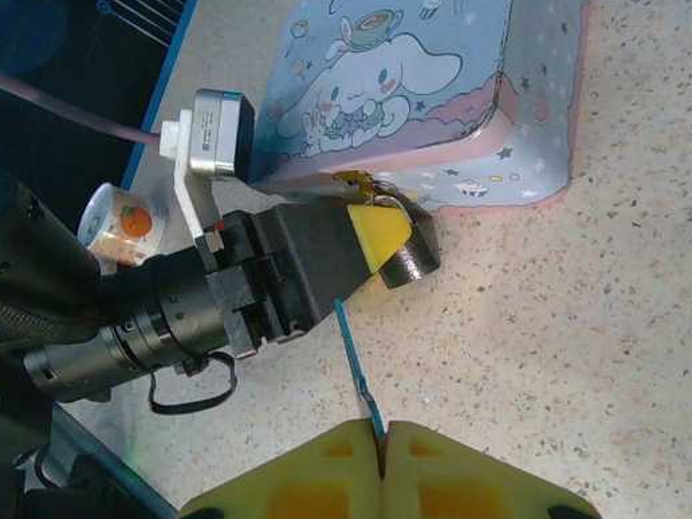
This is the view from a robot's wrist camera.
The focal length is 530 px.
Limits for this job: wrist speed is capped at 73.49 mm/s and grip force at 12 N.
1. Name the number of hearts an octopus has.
An octopus has three hearts.
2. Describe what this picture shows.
A black robot arm with a yellow-tipped gripper is at a padlock on a pastel cartoon box, while a yellow gripper in the foreground holds a thin blue object.
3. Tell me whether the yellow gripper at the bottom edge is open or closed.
Closed, on a thin blue object
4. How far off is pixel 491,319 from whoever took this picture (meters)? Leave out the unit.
0.253
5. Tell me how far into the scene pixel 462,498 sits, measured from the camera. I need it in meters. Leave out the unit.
0.072
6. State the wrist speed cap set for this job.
73.49 mm/s
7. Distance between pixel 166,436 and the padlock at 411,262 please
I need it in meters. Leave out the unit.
0.285
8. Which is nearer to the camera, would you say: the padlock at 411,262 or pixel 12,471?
padlock at 411,262
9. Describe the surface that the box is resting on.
It is a pale, speckled surface, like a countertop or tabletop.
